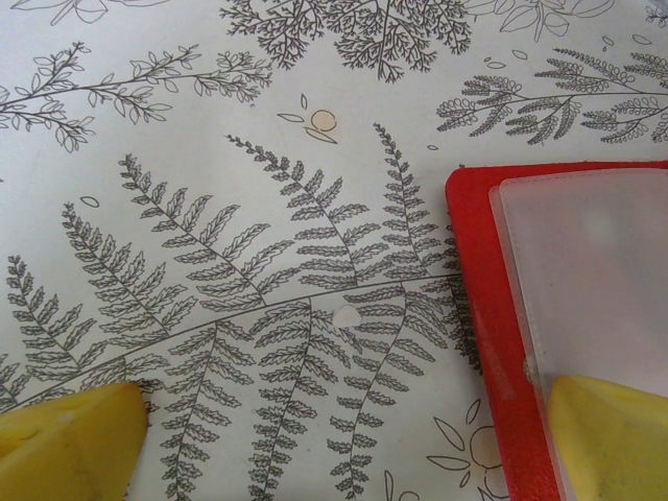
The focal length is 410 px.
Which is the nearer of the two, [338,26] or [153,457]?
[153,457]

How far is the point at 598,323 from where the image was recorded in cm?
10.7

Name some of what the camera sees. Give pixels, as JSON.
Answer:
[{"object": "pale clear pocket", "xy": [595, 282]}]

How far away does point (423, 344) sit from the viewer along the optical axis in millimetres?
107

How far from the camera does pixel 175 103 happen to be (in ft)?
0.39

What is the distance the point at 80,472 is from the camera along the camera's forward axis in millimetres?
72

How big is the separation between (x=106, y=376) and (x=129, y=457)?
0.02m

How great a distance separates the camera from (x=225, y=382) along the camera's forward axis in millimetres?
100

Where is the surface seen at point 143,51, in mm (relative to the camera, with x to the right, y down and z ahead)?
(-58, -60, 120)

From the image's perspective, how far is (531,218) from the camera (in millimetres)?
109

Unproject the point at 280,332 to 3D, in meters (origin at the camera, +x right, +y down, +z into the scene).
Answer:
(-0.015, 0.021, 0.104)

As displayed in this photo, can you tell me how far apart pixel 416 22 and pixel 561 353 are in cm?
11.1

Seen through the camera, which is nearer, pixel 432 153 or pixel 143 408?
pixel 143 408

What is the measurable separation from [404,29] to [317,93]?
0.127 ft

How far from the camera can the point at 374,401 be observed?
102 mm

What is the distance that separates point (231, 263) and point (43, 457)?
0.183 feet

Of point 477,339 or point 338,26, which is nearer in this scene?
point 477,339

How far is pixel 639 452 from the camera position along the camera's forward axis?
6.6 cm
